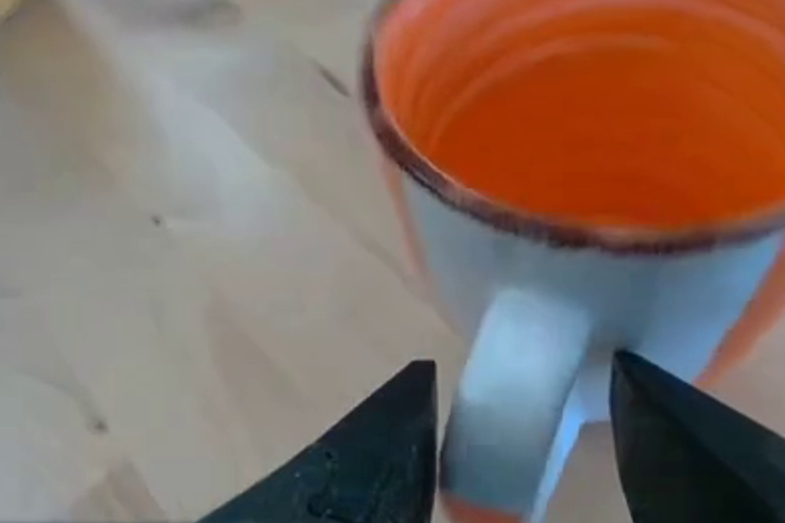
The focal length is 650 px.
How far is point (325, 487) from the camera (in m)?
0.064
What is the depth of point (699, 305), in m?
0.098
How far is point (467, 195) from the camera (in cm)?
9.4
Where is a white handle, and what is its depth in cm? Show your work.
Location: (513, 429)
Edges: (481, 508), (557, 299)
Size in the image = √((557 − 481)² + (508 − 299)²) = 222 px
Real size ≈ 3.3 cm
Distance = focal length × real size / size in the image = 650 × 3.3 / 222 = 9.7 cm
